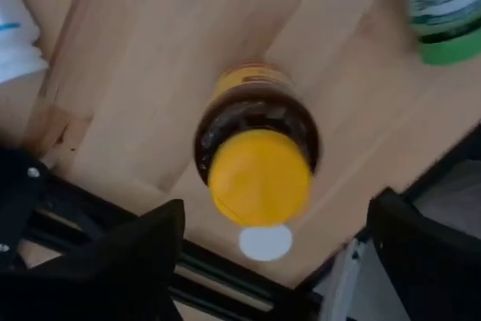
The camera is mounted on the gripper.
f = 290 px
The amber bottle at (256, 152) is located 2.9 cm from the end effector's fingertips.
